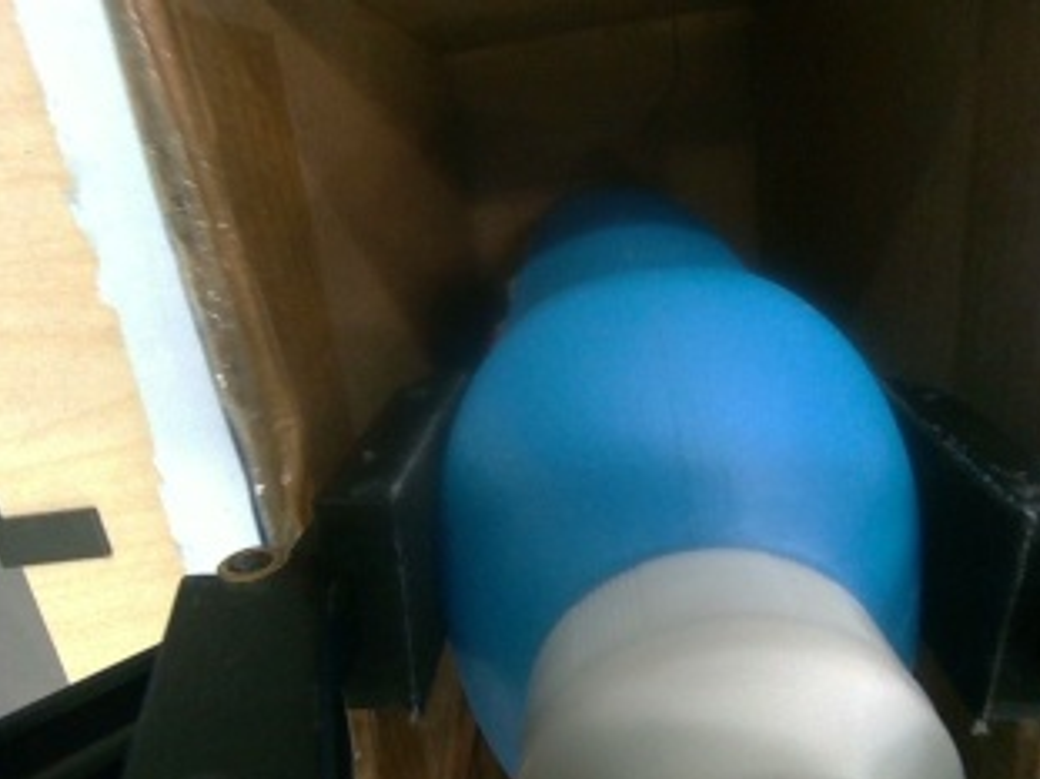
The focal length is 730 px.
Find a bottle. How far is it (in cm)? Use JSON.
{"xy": [660, 519], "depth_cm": 6.8}
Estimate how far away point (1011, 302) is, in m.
0.10
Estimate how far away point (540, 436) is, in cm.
7.4
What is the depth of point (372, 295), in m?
0.12
